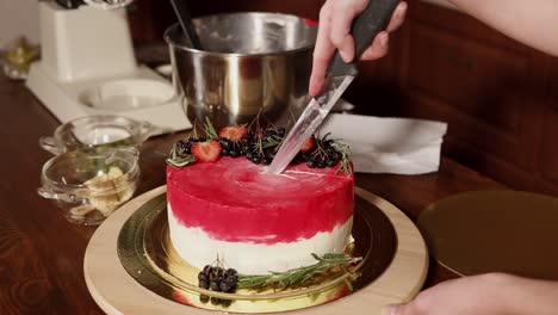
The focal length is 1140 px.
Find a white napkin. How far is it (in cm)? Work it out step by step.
Location: (389, 142)
Edges: (321, 130), (439, 152)
Span in pixels = √((439 - 321)² + (152 - 130)²) = 120 px
Physical span ≈ 14.8 cm
Distance = focal length × physical span / span in pixels = 1140 × 14.8 / 120 = 140.6 cm
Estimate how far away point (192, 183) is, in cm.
115.0
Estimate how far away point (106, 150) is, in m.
1.347
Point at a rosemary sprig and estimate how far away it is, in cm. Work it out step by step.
Location: (296, 273)
Edges: (237, 286), (360, 258)
Span in pixels = √((360 - 237)² + (286 - 258)²) = 126 px
Physical span ≈ 12.3 cm
Distance = focal length × physical span / span in pixels = 1140 × 12.3 / 126 = 111.3 cm
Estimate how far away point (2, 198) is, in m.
1.312
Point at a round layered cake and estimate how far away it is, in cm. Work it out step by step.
Location: (258, 214)
Edges: (169, 211), (351, 216)
Span in pixels = √((351 - 169)² + (216 - 211)²) = 182 px
Physical span ≈ 18.0 cm
Distance = focal length × physical span / span in pixels = 1140 × 18.0 / 182 = 112.7 cm
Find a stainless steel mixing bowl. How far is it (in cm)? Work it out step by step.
Location: (243, 67)
Edges: (173, 76), (310, 57)
Span in pixels = √((310 - 173)² + (76 - 57)²) = 138 px
Physical span ≈ 16.4 cm
Distance = focal length × physical span / span in pixels = 1140 × 16.4 / 138 = 135.5 cm
